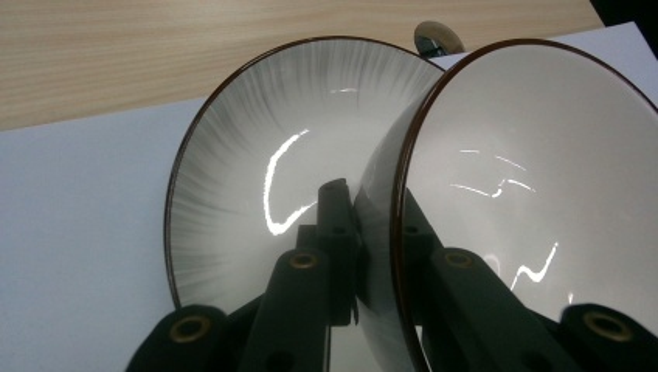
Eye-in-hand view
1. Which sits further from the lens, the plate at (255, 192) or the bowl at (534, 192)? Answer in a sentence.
In this photo, of the bowl at (534, 192) and the plate at (255, 192), the more distant one is the plate.
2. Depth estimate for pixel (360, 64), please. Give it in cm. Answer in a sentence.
The depth at pixel (360, 64) is 17.0 centimetres.
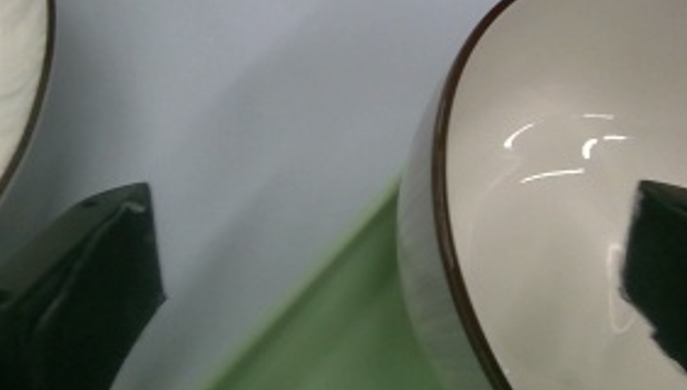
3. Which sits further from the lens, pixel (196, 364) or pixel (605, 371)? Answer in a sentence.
In this photo, of pixel (605, 371) and pixel (196, 364), the more distant one is pixel (605, 371).
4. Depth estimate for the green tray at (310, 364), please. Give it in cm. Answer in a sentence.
The depth at the green tray at (310, 364) is 13.2 centimetres.
